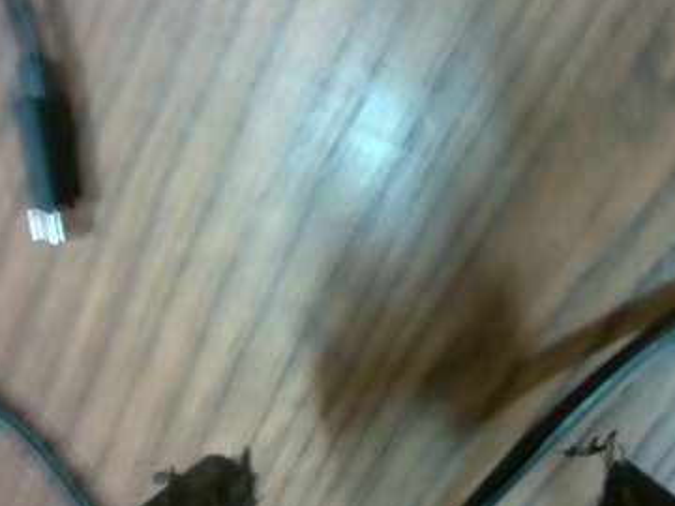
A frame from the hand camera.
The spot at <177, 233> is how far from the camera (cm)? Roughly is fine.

14 cm

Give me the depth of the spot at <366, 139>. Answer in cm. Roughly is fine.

12 cm

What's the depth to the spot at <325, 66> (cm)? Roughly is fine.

12 cm

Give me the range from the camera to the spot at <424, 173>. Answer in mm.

119 mm

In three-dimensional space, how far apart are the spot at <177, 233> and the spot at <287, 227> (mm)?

25 mm

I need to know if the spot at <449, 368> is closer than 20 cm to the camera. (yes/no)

Yes

